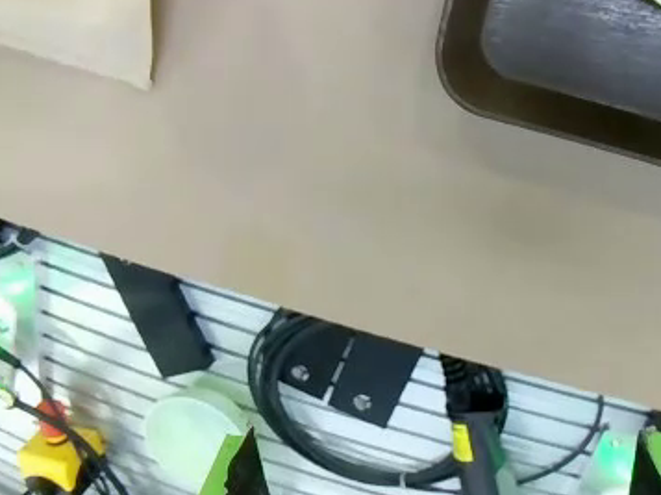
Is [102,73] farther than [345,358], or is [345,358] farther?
[345,358]

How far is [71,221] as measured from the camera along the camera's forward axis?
0.45 metres

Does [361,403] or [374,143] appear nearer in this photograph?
[374,143]

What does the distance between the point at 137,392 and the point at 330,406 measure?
8.48 inches

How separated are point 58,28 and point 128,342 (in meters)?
0.36

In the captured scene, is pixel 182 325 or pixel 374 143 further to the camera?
pixel 182 325

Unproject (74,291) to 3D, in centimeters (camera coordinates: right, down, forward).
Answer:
(-26.5, 4.4, 66.0)

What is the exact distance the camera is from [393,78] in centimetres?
35.5

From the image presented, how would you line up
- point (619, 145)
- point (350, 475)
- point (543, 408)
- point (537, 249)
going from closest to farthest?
point (619, 145)
point (537, 249)
point (543, 408)
point (350, 475)

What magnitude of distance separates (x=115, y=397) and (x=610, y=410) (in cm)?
51.1

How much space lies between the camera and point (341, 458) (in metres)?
0.66

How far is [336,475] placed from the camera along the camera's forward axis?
2.195 feet

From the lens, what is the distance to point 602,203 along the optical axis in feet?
1.15

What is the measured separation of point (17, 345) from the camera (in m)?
0.69

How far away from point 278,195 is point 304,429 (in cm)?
32.6

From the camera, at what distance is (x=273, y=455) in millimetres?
678

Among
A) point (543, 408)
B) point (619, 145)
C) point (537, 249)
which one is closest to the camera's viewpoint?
point (619, 145)

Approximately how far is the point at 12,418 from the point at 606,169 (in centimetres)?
73.2

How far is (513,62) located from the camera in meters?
0.33

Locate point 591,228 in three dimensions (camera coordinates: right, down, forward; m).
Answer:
(0.146, -0.011, 0.358)

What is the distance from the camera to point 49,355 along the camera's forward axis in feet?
2.32

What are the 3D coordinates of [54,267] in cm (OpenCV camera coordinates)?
(-28.6, 2.0, 65.6)

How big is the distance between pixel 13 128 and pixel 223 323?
276 millimetres
